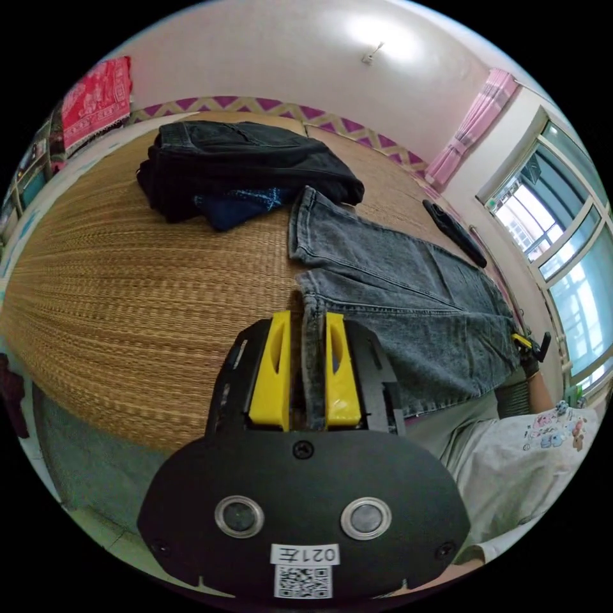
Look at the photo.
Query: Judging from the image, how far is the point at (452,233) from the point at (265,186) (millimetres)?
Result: 1044 mm.
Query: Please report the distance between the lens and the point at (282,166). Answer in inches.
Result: 12.4 in.
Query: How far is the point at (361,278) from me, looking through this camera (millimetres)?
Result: 348 mm.
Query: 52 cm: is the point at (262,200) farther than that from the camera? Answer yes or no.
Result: No.
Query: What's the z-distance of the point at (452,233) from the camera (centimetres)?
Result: 78.5 cm.
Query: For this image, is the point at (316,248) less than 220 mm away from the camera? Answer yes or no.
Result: No.
